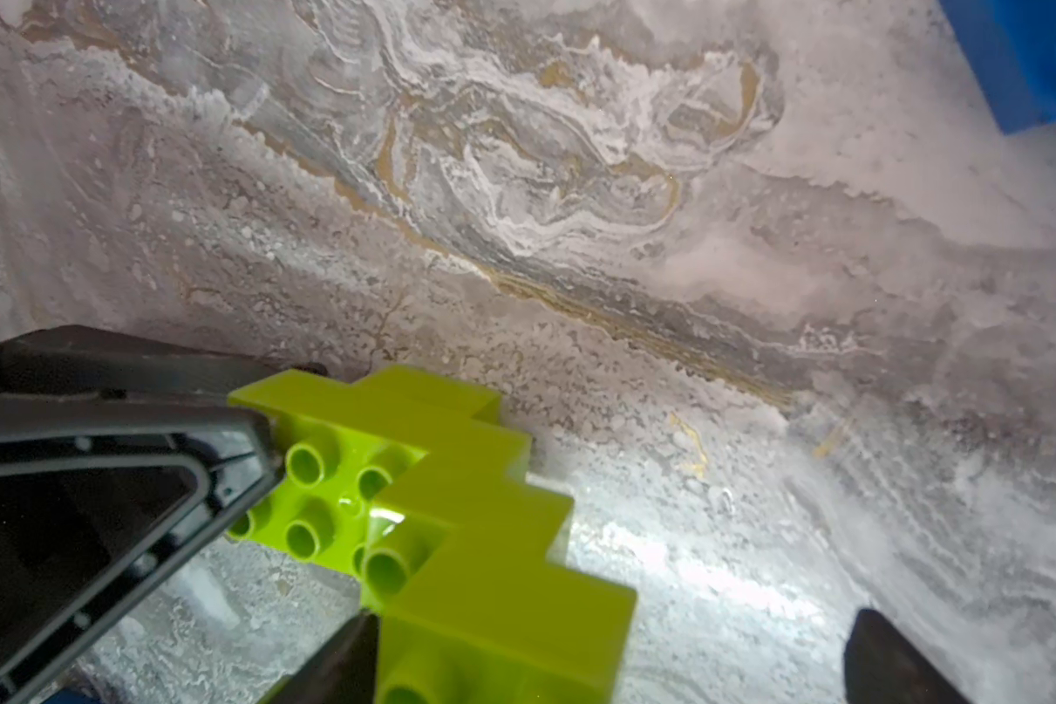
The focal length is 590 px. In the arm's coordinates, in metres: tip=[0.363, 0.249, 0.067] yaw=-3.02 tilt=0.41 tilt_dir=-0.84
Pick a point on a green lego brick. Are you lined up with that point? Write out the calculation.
Green lego brick: pixel (502, 637)
Going straight down, the gripper lands at: (608, 647)
Error right in the picture ≈ -0.010 m
Error up in the picture ≈ 0.012 m
Picture right, in the arm's axes = (cos(yaw), sin(yaw)) = (cos(-3.02), sin(-3.02)) = (-0.993, -0.121)
Picture up, in the arm's axes = (-sin(yaw), cos(yaw)) = (0.121, -0.993)
Move = error right · picture right + error up · picture up = -0.010 · (-0.993, -0.121) + 0.012 · (0.121, -0.993) = (0.011, -0.011) m
New position = tip + move = (0.363, 0.249) + (0.011, -0.011) = (0.374, 0.238) m
Length of the move = √(0.011² + (-0.011)²) = 0.016 m
Lined up (within 0.02 m)? 0.016 < 0.02, so yes
